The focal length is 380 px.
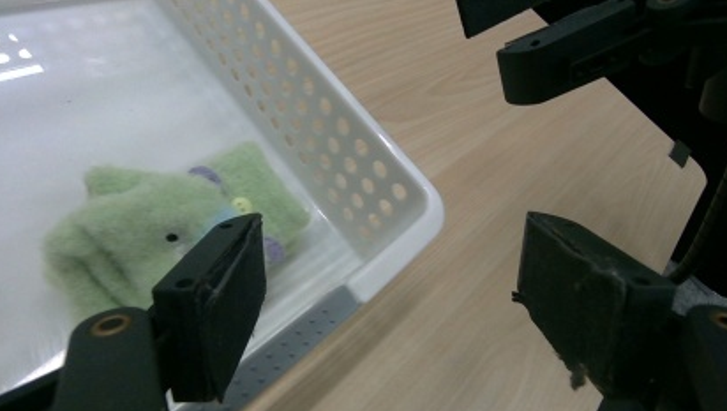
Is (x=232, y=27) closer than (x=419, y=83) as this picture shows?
Yes

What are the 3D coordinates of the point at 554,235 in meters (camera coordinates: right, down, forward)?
(0.041, 0.006, 0.081)

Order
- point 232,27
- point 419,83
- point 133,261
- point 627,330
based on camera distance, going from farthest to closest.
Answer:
point 419,83
point 232,27
point 133,261
point 627,330

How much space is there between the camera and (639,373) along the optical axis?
0.064 metres

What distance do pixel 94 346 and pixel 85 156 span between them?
201mm

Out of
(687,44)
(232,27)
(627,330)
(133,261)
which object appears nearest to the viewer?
(627,330)

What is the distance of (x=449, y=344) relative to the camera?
23.4 cm

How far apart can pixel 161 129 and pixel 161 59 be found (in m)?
0.062

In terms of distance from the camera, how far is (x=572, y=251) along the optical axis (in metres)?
0.075

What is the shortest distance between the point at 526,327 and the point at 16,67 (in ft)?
1.176

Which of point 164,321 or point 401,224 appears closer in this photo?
point 164,321

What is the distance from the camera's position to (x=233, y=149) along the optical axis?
202 mm

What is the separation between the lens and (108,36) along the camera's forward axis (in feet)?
0.850

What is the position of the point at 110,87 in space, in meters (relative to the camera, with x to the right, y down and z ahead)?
(-0.160, -0.075, 0.241)

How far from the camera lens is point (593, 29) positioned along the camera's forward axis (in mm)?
119

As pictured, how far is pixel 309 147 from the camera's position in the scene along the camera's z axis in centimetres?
22.9

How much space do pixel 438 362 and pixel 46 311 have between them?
202 mm

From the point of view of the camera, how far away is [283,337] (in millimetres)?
125

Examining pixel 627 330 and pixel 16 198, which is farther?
pixel 16 198

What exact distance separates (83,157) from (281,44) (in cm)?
12.8

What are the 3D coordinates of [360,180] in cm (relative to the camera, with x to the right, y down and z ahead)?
(-0.1, -1.3, 20.7)

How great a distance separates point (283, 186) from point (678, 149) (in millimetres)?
484

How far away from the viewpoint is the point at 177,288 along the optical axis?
2.56 inches
